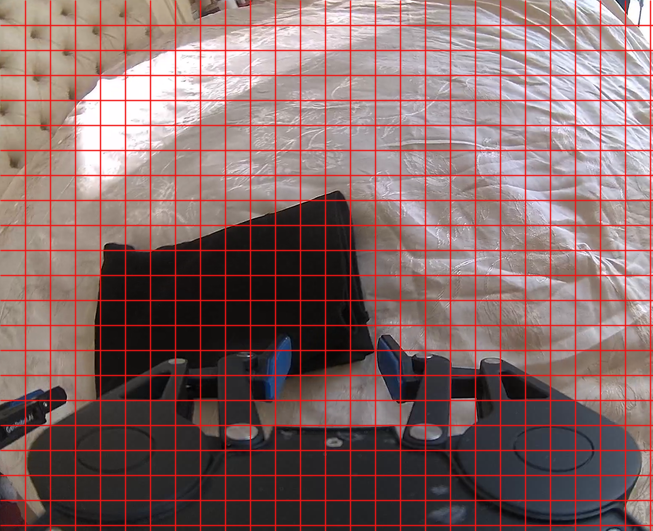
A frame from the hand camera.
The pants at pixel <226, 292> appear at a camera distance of 9.6 in.
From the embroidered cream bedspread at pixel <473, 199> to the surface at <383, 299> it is 5.3 in.
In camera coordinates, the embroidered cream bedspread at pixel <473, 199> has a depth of 10.9 in.
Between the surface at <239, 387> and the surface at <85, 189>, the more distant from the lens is the surface at <85, 189>.
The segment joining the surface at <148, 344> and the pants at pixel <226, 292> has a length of 3.5 in.
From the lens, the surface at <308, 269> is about 9.3 in away.
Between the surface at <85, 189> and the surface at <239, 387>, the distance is 23.6 in.
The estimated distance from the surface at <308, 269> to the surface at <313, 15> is 35.1 in.
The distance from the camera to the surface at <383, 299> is 10.0 in.
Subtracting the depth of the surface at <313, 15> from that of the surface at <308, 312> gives -19.7 in.
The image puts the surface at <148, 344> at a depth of 9.4 in.
